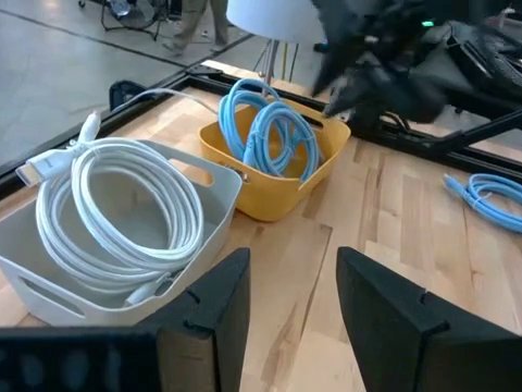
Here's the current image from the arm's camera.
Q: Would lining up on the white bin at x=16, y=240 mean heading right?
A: no
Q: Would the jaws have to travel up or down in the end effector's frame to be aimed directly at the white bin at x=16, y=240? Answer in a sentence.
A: In the end effector's frame, the vertical direction toward the white bin at x=16, y=240 is down.
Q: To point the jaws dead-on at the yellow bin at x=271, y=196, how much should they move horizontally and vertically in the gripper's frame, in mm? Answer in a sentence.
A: Move the gripper 2 mm left and 81 mm down.
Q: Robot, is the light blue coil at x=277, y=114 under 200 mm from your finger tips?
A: no
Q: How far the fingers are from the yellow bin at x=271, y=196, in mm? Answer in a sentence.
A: That's about 301 mm.
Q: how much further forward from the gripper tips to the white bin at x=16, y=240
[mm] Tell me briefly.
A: Approx. 160 mm.
